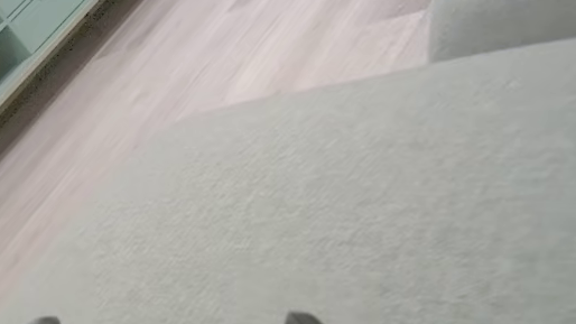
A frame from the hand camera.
Q: depth from camera for the spot at pixel 448,234
A: Roughly 245 mm from the viewpoint.
Q: the spot at pixel 53,107 or the spot at pixel 316,195 nearer to camera
A: The spot at pixel 316,195, it seems.
Q: Range to the spot at pixel 142,29?
A: 2292 mm or so.
